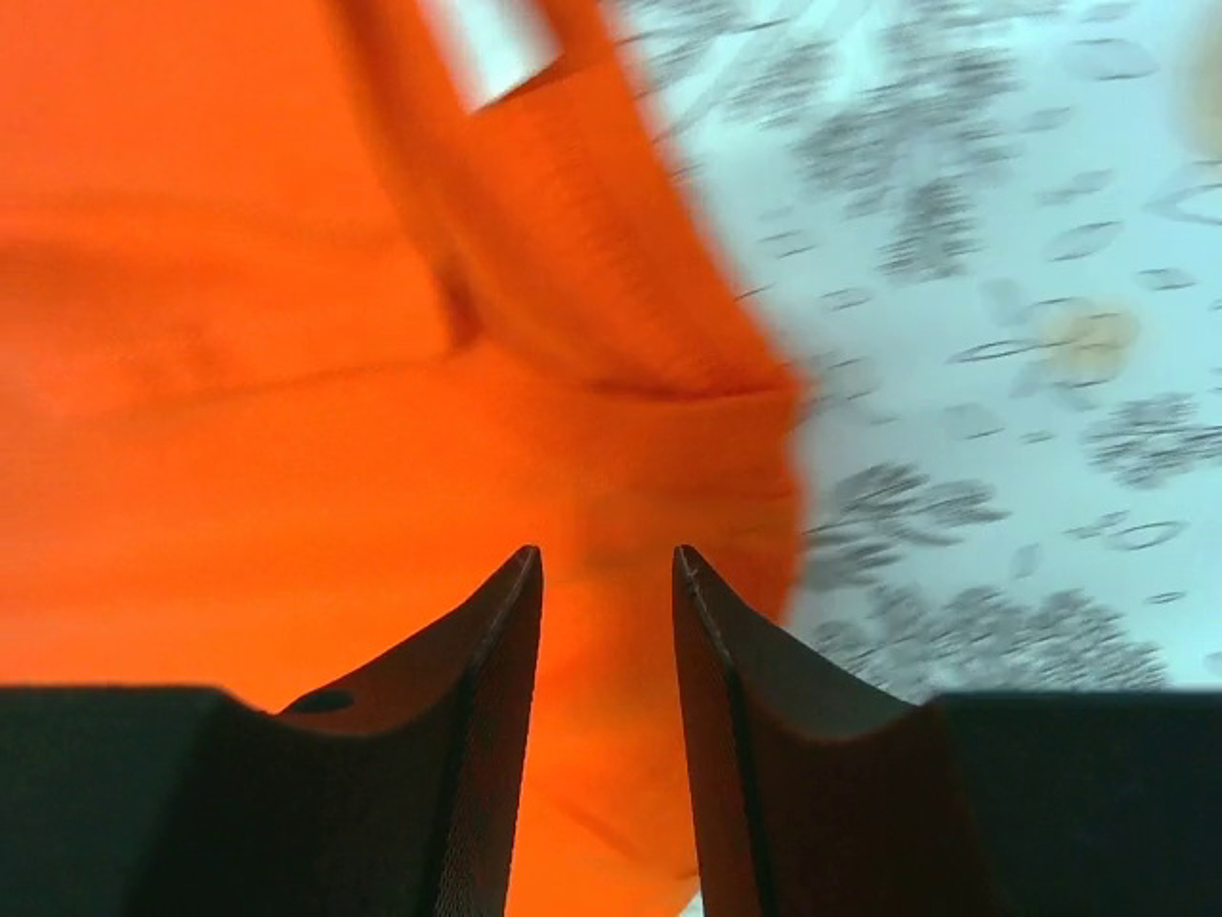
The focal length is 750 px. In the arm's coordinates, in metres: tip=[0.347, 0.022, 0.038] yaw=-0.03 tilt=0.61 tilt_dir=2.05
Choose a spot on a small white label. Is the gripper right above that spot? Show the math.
Small white label: at (499, 42)
Spot straight below the gripper: (642, 513)
Gap right in the image: about -0.030 m
Gap up in the image: about 0.097 m
Image right, in the arm's axes = (cos(yaw), sin(yaw)) = (cos(-0.03), sin(-0.03)) = (1.000, -0.030)
Image up, in the arm's axes = (-sin(yaw), cos(yaw)) = (0.030, 1.000)
Move = gap right * image right + gap up * image up = -0.030 * (1.000, -0.030) + 0.097 * (0.030, 1.000) = (-0.027, 0.098) m
New position = tip + move = (0.347, 0.022) + (-0.027, 0.098) = (0.320, 0.120) m
Length of the move = sqrt((-0.027)^2 + 0.098^2) = 0.102 m
Lined up (within 0.02 m)? 0.102 >= 0.02, so no
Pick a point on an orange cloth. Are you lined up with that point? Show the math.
Orange cloth: at (350, 335)
Spot straight below the gripper: (642, 513)
Gap right in the image: about -0.071 m
Gap up in the image: about 0.037 m
Image right, in the arm's axes = (cos(yaw), sin(yaw)) = (cos(-0.03), sin(-0.03)) = (1.000, -0.030)
Image up, in the arm's axes = (-sin(yaw), cos(yaw)) = (0.030, 1.000)
Move = gap right * image right + gap up * image up = -0.071 * (1.000, -0.030) + 0.037 * (0.030, 1.000) = (-0.070, 0.039) m
New position = tip + move = (0.347, 0.022) + (-0.070, 0.039) = (0.277, 0.061) m
Length of the move = sqrt((-0.070)^2 + 0.039^2) = 0.080 m
Lined up (within 0.02 m)? 0.080 >= 0.02, so no
